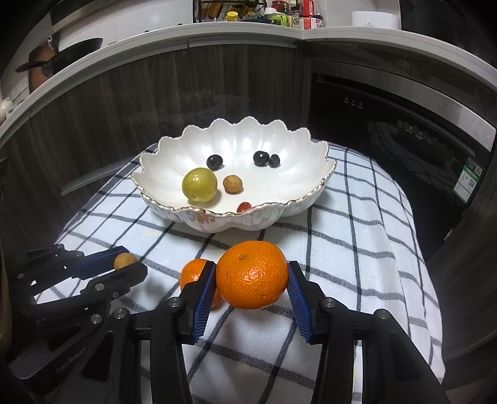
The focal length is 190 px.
Prompt: To hold on to the part of the checked cloth at (354,243) with a single half-width crop, which side should I cut away, left or right?
Response: left

Prompt: If fog creeps into the image from the top edge, which of the mandarin at (252,269) or the yellow-green fruit at (199,185) is swallowed first?
Response: the yellow-green fruit

Prompt: Reading the image line by line, starting at the top like a page of text, which of the mandarin at (252,269) or the yellow-green fruit at (199,185) comes later?
Response: the mandarin

